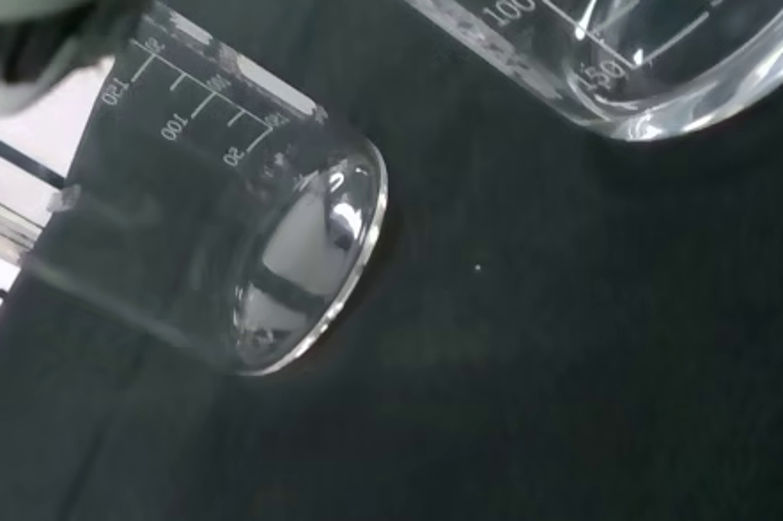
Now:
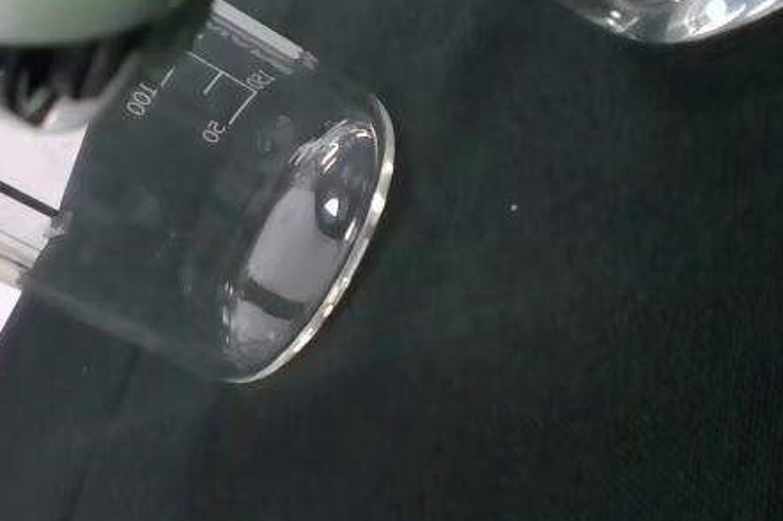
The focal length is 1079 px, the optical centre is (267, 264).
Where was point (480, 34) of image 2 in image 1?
[467, 100]
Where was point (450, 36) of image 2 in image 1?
[442, 94]
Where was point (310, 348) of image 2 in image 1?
[309, 356]
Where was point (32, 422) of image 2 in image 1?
[46, 379]
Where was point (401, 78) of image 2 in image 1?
[397, 123]
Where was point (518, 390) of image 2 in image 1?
[474, 422]
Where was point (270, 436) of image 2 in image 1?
[270, 428]
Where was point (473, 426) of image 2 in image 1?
[438, 445]
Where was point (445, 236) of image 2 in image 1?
[426, 278]
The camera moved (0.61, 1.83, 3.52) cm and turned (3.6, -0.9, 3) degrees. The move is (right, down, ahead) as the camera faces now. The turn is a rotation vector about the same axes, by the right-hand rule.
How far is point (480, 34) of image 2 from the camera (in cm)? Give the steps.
Same point in image 1: (467, 100)
Lens distortion: small
With the camera's turn undone = (467, 100) rotated by (-3.6, 0.9, -3) degrees = (476, 158)
Parallax in y = 158 - 34 = 124 px
Pixels from centre = 158 - 264 = -106 px
Depth = (focal length · move down - pixels from centre · move ahead) / parallax = (1079 · 1.83 - (-106) · 3.52) / 124 = (1974.57 - (-373.12)) / 124 = 2347.69 / 124 = 18.9 cm
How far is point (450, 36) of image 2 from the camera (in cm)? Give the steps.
Same point in image 1: (442, 94)
Lens distortion: small
With the camera's turn undone = (442, 94) rotated by (-3.6, 0.9, -3) degrees = (451, 153)
Parallax in y = 153 - 36 = 117 px
Pixels from centre = 153 - 264 = -111 px
Depth = (focal length · move down - pixels from centre · move ahead) / parallax = (1079 · 1.83 - (-111) · 3.52) / 117 = (1974.57 - (-390.72)) / 117 = 2365.29 / 117 = 20.2 cm
